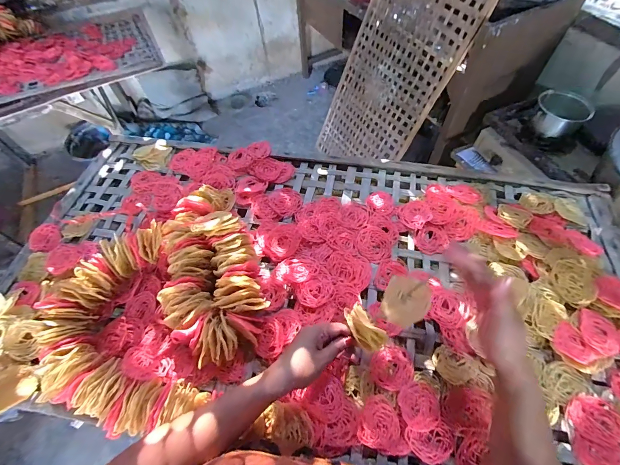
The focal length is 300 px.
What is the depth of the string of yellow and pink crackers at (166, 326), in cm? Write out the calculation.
Edge pixels: (40, 386), (259, 264)
True span ≈ 42.0 cm
Span in the image = √((259 − 40)² + (386 − 264)²) = 251 px
Depth = focal length × true span / span in the image = 300 × 42.0 / 251 = 50.2 cm
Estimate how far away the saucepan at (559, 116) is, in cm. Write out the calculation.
Edge pixels: (534, 115), (594, 115)
True span ≈ 23.7 cm
Span in the image = 594 − 534 = 60 px
Depth = focal length × true span / span in the image = 300 × 23.7 / 60 = 118.5 cm
